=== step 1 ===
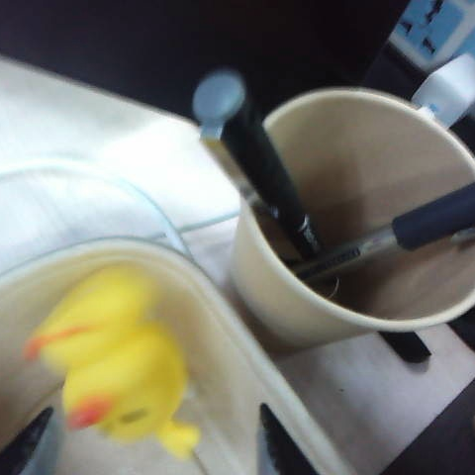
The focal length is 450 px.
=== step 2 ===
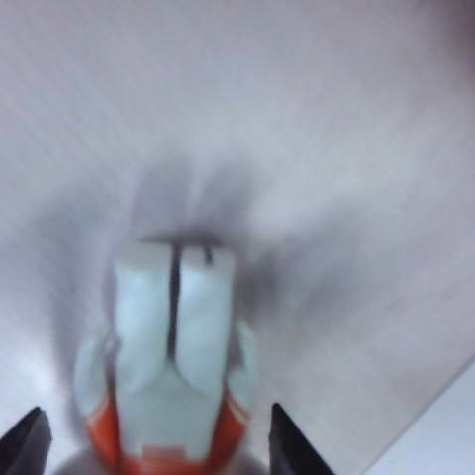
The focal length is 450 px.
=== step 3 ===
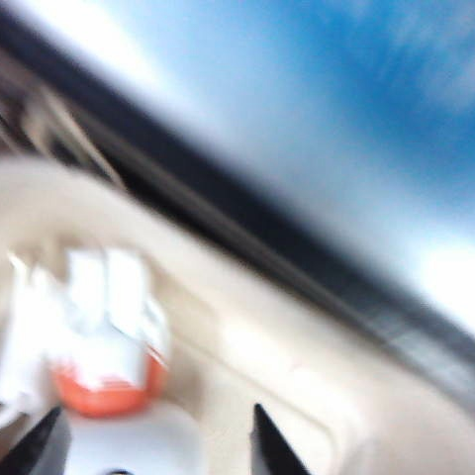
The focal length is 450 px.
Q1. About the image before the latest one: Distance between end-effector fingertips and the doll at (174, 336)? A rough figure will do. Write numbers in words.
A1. seventeen millimetres

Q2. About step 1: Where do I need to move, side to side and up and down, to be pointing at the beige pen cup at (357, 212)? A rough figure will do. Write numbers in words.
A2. right sixty-three millimetres; up three millimetres

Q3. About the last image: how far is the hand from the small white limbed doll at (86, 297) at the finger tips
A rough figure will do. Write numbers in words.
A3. sixty-four millimetres

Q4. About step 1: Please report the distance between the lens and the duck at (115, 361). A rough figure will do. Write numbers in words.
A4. one hundred fifty-one millimetres

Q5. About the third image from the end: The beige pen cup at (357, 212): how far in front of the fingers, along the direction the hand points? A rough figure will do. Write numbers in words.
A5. eighty-four millimetres

